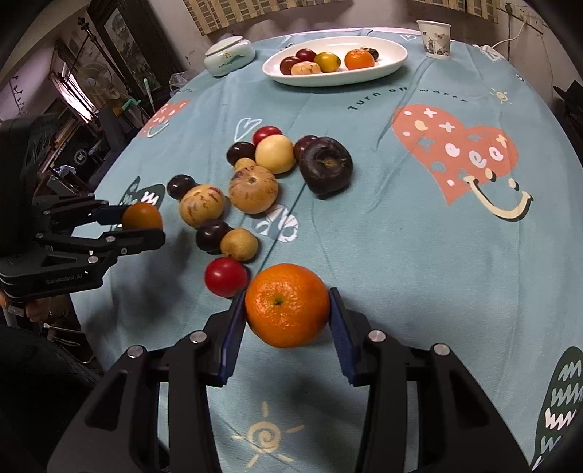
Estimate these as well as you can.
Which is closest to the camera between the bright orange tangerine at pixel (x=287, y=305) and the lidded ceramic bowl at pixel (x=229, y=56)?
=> the bright orange tangerine
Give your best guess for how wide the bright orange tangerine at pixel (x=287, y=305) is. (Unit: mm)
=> 40 millimetres
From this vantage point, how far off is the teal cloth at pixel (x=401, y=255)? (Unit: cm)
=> 14.2 centimetres
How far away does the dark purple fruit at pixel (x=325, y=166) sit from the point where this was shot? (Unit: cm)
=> 17.2 centimetres
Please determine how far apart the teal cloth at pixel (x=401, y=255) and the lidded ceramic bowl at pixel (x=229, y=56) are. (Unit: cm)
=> 55.6 centimetres
